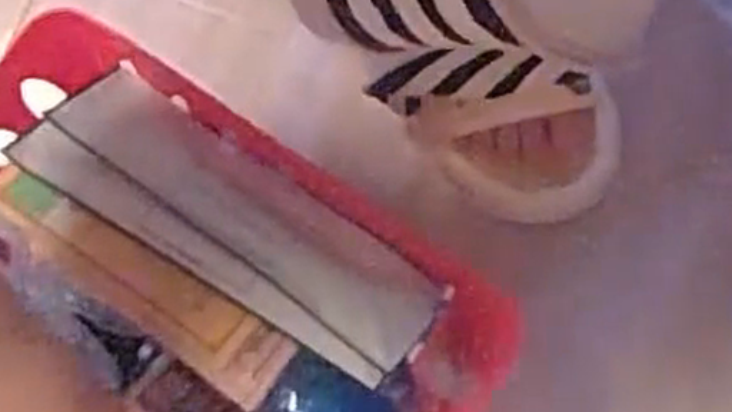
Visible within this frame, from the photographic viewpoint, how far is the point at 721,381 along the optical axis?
66.2 cm

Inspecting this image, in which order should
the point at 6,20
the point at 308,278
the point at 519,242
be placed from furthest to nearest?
the point at 6,20 → the point at 519,242 → the point at 308,278

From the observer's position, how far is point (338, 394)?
23.13 inches

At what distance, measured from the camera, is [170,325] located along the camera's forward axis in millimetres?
577

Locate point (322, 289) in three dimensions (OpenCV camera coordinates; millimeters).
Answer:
(-22, 42, 572)

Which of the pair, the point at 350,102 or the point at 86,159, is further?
the point at 350,102

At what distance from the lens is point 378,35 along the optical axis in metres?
0.39

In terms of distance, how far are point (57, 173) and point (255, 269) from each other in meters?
0.12

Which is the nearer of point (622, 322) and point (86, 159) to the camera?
point (86, 159)

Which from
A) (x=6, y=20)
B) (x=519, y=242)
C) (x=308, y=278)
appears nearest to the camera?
(x=308, y=278)

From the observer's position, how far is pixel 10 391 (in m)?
0.47

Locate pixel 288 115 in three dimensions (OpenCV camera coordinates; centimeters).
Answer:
(-5.0, -5.9, 72.4)

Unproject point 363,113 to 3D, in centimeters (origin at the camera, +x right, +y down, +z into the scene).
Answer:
(-0.1, -5.9, 71.2)

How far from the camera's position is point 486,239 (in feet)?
2.22

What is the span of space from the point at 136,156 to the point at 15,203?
66mm

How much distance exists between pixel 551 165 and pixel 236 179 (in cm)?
18.8

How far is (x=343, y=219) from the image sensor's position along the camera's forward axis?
1.971ft

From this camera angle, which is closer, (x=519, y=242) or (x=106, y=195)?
(x=106, y=195)

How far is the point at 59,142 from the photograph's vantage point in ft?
1.97

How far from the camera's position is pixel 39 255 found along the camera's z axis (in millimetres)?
591

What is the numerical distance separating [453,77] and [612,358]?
0.727ft

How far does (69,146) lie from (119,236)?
0.183 feet

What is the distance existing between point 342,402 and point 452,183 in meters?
0.16
